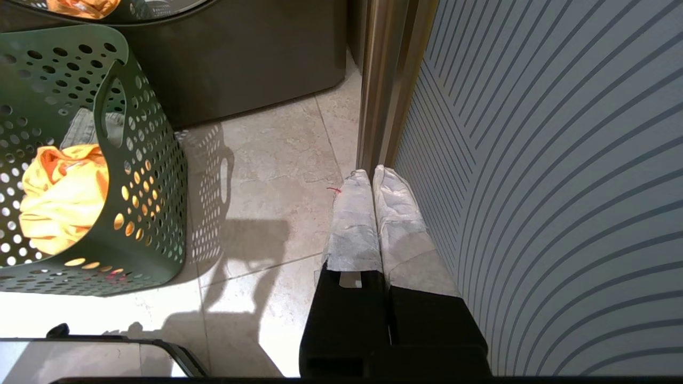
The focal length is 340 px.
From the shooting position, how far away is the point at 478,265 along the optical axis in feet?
1.06

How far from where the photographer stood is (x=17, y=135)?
0.59 metres

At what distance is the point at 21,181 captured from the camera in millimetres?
588

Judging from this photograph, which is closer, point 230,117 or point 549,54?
point 549,54

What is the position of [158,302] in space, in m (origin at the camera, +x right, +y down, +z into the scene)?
(-0.346, 0.208, 0.649)

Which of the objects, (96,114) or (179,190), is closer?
(96,114)

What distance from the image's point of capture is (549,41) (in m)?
0.18

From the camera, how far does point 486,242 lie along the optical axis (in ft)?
0.99

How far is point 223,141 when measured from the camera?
0.80 metres

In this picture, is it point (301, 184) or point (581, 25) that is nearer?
point (581, 25)

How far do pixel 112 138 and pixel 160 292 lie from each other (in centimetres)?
33.5

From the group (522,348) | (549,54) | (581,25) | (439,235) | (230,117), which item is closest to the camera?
(581,25)

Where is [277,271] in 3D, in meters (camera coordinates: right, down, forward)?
(-0.124, 0.154, 0.673)

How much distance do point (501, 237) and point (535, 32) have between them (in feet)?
0.50

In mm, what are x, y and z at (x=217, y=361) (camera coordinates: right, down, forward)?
(-217, 299, 604)

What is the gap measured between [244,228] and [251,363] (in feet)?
0.84

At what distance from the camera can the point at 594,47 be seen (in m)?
0.16

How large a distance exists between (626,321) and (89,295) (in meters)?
0.76

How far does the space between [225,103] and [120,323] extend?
1.589ft

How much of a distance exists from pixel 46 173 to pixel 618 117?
719 mm

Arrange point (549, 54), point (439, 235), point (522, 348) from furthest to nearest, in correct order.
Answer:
point (439, 235) → point (522, 348) → point (549, 54)

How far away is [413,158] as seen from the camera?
431mm

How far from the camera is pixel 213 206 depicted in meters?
0.73
